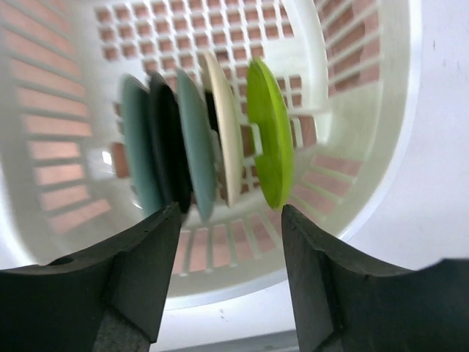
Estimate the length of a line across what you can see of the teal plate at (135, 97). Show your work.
Physical size ≈ 1.9 cm
Edges: (125, 147), (151, 143)
Size in pixels = sqrt((151 - 125)^2 + (147 - 143)^2) = 26 px
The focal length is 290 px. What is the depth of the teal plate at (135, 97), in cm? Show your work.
Depth = focal length * physical size / size in pixels = 290 * 1.9 / 26 = 21.2 cm
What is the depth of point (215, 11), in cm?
34.9
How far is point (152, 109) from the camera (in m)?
0.221
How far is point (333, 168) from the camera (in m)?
0.301
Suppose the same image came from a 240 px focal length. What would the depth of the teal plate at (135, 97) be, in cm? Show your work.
Depth = focal length * physical size / size in pixels = 240 * 1.9 / 26 = 17.5 cm
